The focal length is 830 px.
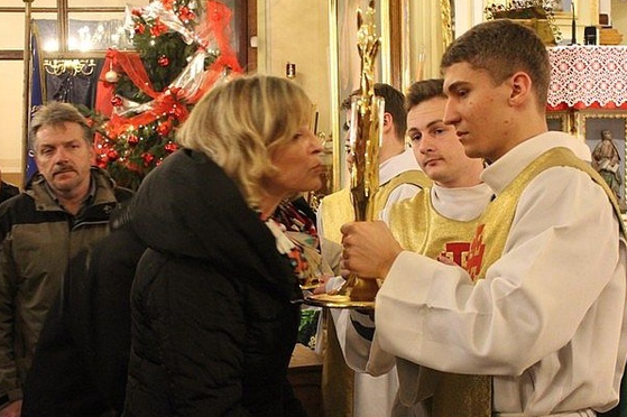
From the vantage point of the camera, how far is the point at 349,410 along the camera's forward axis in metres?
3.18

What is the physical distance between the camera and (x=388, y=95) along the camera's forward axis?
3174 mm

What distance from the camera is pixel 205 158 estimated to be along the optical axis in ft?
5.28

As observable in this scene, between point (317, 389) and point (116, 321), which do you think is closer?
point (116, 321)

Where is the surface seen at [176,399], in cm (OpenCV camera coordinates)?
(-26, 36, 155)

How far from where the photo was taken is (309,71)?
8853 mm

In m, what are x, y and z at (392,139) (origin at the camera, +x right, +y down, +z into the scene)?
(0.31, -0.27, 3.28)

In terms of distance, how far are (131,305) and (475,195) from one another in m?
1.26

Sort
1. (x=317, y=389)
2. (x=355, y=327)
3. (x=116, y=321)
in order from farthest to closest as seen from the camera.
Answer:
(x=317, y=389) → (x=355, y=327) → (x=116, y=321)

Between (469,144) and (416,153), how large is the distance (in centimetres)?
94

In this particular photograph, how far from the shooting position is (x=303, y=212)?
12.2 feet

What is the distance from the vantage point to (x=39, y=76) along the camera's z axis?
5800mm

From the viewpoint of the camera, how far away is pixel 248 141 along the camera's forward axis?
1.64 metres

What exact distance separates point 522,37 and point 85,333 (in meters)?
1.15

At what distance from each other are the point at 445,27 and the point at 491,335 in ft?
10.8

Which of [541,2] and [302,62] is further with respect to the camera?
[302,62]

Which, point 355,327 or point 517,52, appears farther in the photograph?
point 355,327

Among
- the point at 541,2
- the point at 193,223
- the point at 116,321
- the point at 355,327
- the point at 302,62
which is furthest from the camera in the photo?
the point at 302,62

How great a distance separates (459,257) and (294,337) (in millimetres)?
684

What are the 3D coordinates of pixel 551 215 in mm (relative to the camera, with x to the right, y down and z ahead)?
(455, 14, 1600)

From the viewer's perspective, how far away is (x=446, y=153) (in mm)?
2600

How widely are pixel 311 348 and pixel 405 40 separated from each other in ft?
6.47

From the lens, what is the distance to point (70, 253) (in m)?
2.75
